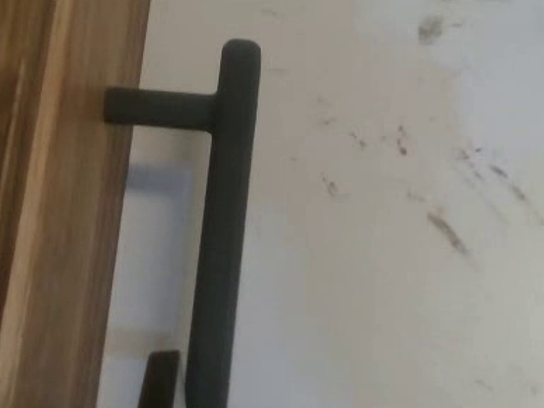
Looking through the camera, the surface at (516, 68) is about 0.379m away.
Measured point to point, the surface at (7, 389) and the surface at (342, 125) are 0.200m apart.
Looking at the surface at (331, 292) and the surface at (7, 389), what sits nearer the lens is the surface at (7, 389).
Looking through the camera, the surface at (45, 370) is about 0.252m away.
